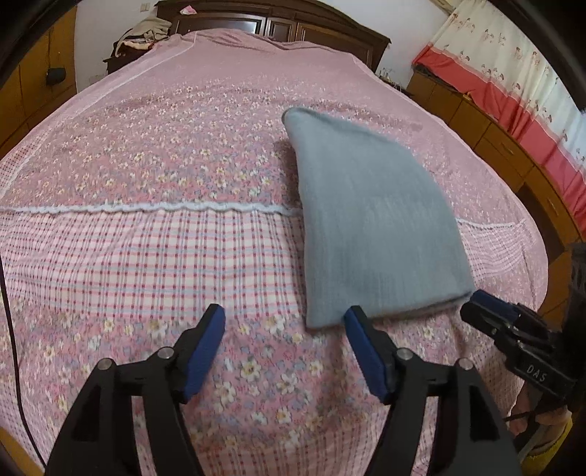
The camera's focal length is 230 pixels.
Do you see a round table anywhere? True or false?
false
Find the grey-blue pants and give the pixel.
column 373, row 216
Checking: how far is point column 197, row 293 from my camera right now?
about 0.12 m
